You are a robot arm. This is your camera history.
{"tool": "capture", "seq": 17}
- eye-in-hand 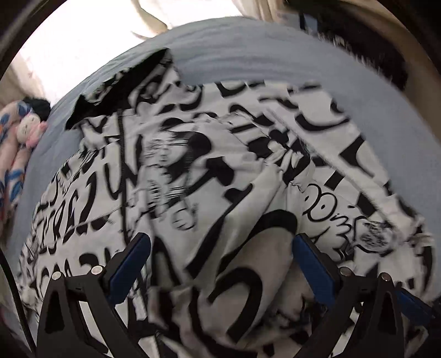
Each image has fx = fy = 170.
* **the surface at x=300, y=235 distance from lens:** 0.101m
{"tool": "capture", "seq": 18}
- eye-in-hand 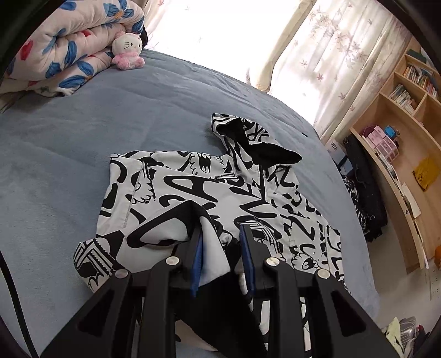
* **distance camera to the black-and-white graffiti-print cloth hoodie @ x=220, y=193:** 0.345m
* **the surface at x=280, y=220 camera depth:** 0.356m
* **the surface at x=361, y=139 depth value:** 0.929m
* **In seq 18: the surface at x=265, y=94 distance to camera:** 1.060m
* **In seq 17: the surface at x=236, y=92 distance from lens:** 0.247m
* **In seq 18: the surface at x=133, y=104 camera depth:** 0.430m
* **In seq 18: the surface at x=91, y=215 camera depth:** 0.216m
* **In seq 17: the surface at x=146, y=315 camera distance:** 0.124m
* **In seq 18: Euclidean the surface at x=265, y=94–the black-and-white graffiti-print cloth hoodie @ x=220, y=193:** 1.034m
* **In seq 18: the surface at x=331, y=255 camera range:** 0.391m
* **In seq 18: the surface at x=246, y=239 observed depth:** 0.101m
